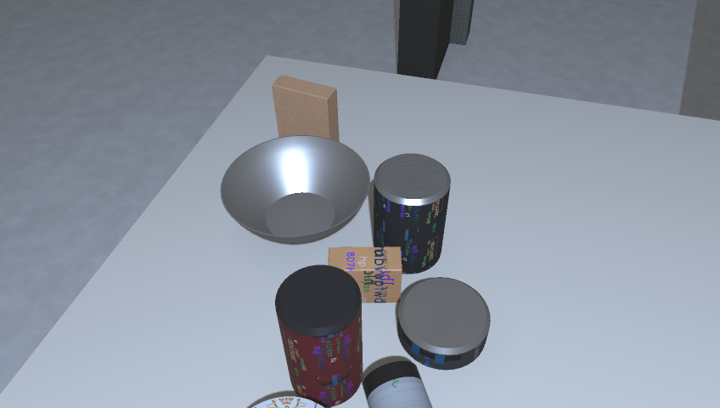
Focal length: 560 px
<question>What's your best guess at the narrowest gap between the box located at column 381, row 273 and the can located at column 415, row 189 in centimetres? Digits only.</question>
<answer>0.5</answer>
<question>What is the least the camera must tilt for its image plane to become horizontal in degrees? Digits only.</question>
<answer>45</answer>
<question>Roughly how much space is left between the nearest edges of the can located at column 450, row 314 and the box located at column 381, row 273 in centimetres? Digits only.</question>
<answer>0.8</answer>
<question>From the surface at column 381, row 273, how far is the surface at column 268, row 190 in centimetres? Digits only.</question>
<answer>19.9</answer>
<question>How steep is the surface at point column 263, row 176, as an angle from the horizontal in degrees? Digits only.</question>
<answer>51</answer>
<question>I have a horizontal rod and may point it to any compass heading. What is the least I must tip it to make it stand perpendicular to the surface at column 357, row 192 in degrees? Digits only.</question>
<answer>36</answer>
